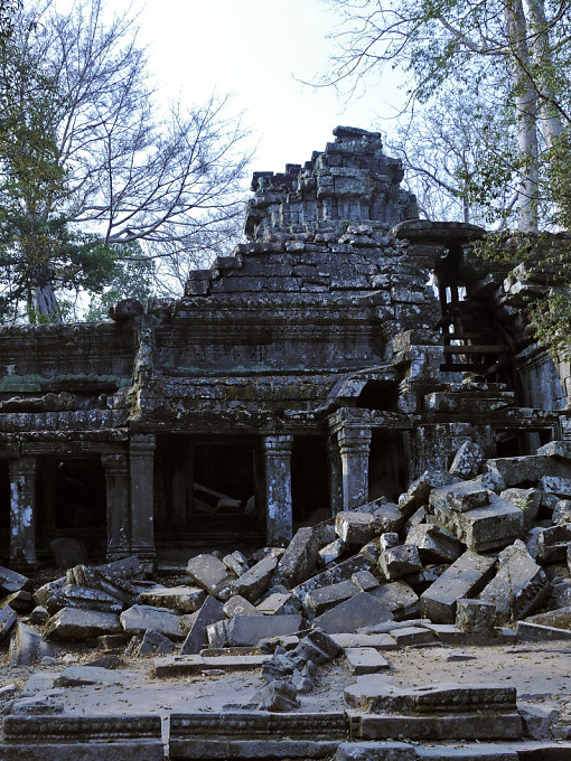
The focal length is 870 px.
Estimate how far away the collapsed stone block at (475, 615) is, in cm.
657.8
